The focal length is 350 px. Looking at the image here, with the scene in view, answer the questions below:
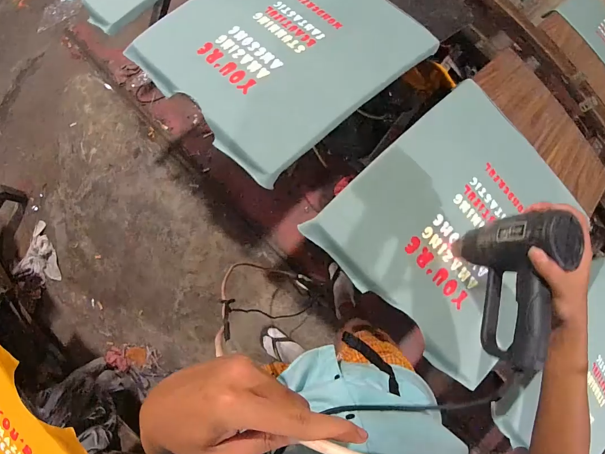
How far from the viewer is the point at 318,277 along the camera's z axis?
1.377 m

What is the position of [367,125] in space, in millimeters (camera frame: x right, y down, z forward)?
(188, -305, 995)

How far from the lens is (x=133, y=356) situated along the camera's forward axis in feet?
4.245

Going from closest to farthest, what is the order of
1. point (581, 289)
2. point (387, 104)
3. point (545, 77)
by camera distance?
point (581, 289), point (545, 77), point (387, 104)

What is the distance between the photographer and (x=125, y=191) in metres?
1.419

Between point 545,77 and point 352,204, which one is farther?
point 545,77

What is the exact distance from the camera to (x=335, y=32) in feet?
1.871

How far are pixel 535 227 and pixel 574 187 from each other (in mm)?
443

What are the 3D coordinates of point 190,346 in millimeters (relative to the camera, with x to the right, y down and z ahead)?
(-476, 484, 1347)

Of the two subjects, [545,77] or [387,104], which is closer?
[545,77]

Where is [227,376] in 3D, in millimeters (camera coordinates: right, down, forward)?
(-44, 83, 180)

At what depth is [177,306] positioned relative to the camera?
4.505ft

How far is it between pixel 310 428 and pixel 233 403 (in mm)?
43

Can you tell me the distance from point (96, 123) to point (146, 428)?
1.711m

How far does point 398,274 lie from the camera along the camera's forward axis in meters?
0.513

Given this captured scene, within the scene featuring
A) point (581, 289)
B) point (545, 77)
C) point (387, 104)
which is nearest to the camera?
point (581, 289)

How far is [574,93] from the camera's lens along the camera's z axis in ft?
1.962

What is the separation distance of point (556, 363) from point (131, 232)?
1.525 metres

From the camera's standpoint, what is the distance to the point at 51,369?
94.4 cm

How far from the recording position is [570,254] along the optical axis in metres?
0.283

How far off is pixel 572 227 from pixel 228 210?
1298mm

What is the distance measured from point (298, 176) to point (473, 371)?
112.2 centimetres
